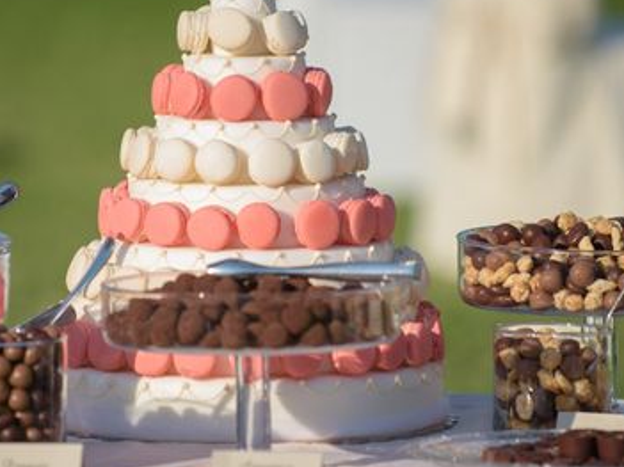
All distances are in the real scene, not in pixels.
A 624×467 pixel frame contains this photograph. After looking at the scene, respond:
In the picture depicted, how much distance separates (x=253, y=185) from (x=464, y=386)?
7.49m

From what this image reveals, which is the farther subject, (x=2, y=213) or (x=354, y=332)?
(x=2, y=213)

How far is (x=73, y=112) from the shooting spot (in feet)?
75.4

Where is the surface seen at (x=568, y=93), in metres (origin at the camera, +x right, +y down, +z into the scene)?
(0.90, -0.49, 13.56)

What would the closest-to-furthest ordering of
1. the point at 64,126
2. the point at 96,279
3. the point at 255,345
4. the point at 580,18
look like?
1. the point at 255,345
2. the point at 96,279
3. the point at 580,18
4. the point at 64,126

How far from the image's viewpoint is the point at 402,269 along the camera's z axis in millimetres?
4542

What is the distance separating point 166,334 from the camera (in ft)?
14.2

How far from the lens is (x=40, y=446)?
437cm

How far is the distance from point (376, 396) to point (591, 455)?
0.68 metres

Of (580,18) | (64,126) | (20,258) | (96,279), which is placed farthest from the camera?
(64,126)

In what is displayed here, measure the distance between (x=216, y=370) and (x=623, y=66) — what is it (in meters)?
8.81

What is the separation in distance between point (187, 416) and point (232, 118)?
0.39 metres

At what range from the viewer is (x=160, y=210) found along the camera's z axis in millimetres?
4945

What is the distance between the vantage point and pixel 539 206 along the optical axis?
13.4 meters

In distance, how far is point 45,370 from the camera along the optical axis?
442 centimetres

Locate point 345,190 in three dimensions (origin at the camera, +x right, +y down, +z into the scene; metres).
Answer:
(0.04, -0.06, 5.07)

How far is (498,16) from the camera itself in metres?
13.8

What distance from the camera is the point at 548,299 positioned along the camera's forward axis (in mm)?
4917

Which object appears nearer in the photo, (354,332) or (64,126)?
(354,332)

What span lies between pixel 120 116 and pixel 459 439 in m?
17.9

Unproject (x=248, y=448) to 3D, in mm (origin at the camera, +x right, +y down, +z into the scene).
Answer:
(-75, 253, 4553)

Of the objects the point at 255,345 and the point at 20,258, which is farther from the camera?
the point at 20,258

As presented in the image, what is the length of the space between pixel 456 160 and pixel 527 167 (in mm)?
555
